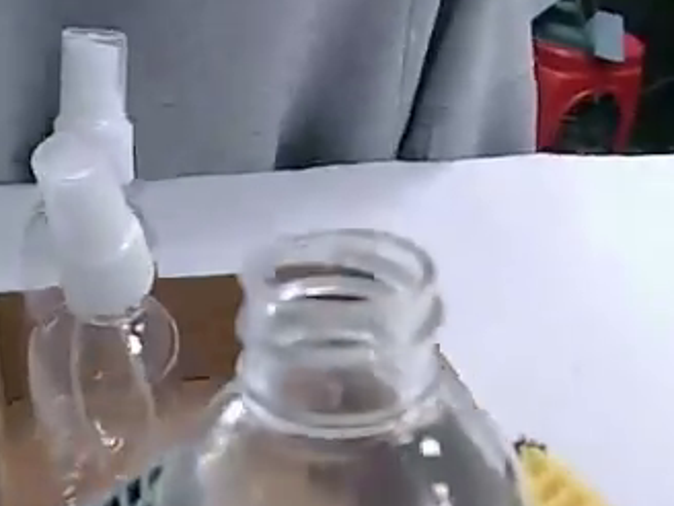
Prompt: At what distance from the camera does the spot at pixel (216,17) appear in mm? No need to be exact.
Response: approximately 525 millimetres

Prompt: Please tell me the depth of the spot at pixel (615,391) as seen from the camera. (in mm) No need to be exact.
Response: approximately 464 millimetres

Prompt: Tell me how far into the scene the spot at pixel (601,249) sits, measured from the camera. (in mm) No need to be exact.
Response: approximately 574 millimetres

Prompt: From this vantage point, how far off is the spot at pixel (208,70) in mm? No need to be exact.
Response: approximately 543 millimetres

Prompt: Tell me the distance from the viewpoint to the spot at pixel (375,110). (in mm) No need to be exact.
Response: approximately 606 millimetres

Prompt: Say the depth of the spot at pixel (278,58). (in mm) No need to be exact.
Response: approximately 559 millimetres

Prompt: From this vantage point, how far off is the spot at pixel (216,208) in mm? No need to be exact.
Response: approximately 556 millimetres

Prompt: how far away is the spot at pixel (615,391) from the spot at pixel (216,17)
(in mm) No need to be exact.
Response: approximately 293 millimetres

